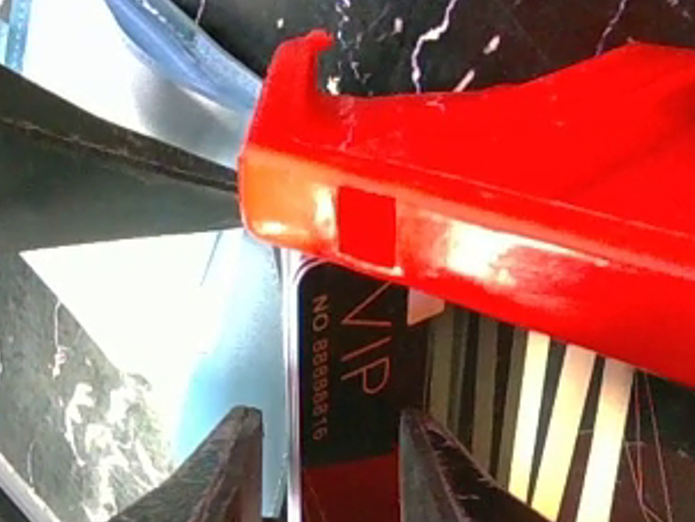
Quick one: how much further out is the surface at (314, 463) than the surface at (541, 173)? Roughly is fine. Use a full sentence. In this image, the surface at (314, 463) is behind the surface at (541, 173) by roughly 5 centimetres.
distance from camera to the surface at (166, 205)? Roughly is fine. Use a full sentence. The photo places the surface at (166, 205) at a depth of 19 centimetres.
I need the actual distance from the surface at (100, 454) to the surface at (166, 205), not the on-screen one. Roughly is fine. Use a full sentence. In the real scene, the surface at (100, 454) and the surface at (166, 205) are separated by 15 centimetres, point to point.
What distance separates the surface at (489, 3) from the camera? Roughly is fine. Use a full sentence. From the viewpoint of this photo, the surface at (489, 3) is 16 centimetres away.
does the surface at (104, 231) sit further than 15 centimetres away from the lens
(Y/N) Y
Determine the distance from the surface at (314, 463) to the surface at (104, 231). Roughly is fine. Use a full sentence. distance from the surface at (314, 463) to the surface at (104, 231) is roughly 8 centimetres
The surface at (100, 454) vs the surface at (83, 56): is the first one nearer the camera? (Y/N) N
